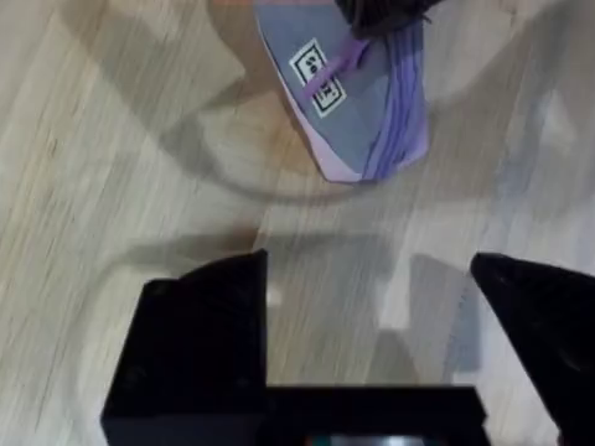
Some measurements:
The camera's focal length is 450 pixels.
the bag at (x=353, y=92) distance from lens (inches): 9.4
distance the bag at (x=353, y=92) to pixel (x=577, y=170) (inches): 7.0
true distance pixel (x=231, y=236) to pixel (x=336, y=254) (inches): 2.7
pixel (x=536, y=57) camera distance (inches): 12.7
